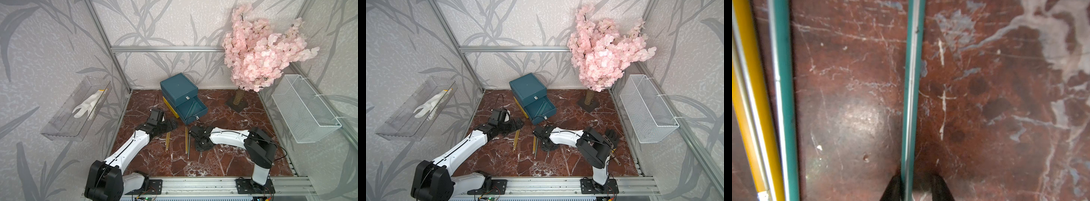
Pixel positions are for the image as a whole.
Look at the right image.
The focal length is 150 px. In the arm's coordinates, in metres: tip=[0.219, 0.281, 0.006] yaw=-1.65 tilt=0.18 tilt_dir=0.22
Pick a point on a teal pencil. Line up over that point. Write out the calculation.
Teal pencil: pixel (912, 77)
Going straight down, the gripper lands at: (917, 179)
Offset right in the picture ≈ -0.003 m
Offset up in the picture ≈ 0.062 m
Picture right, in the arm's axes = (cos(yaw), sin(yaw)) = (cos(-1.65), sin(-1.65)) = (-0.079, -0.997)
Picture up, in the arm's axes = (-sin(yaw), cos(yaw)) = (0.997, -0.079)
Move = offset right × picture right + offset up × picture up = -0.003 × (-0.079, -0.997) + 0.062 × (0.997, -0.079) = (0.062, -0.002) m
Goal = tip + move = (0.219, 0.281) + (0.062, -0.002) = (0.281, 0.279) m
Length of the move = √(0.062² + (-0.002)²) = 0.062 m
Lined up to begin with (within 0.02 m)? 0.062 ≥ 0.02, so no
